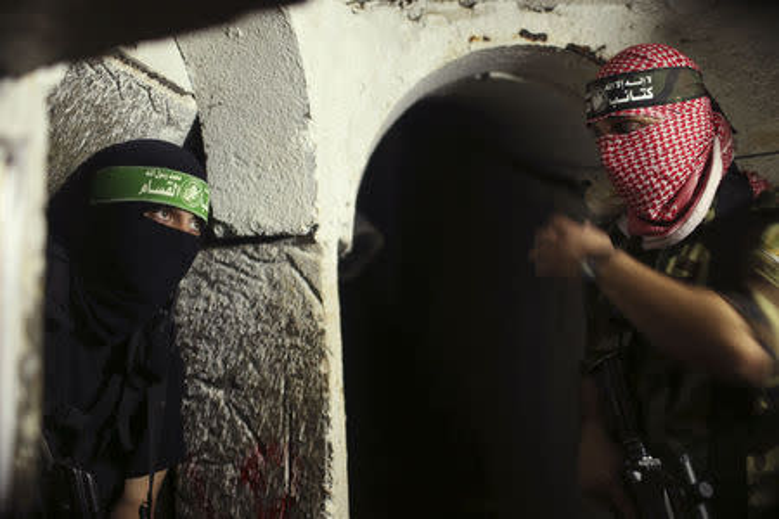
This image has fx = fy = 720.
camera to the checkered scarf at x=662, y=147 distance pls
118 centimetres
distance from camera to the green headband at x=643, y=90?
119 centimetres
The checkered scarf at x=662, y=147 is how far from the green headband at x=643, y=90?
10 centimetres
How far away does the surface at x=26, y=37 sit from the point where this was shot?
65 centimetres
